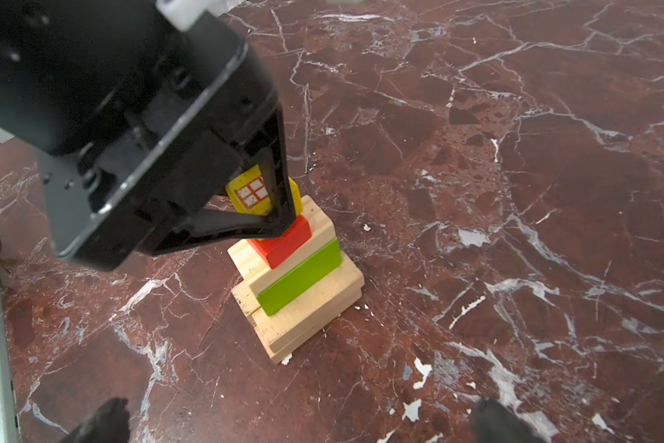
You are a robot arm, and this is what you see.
From the fingertips, the distance to the green bar at x=321, y=262 comes to 13.0 cm.
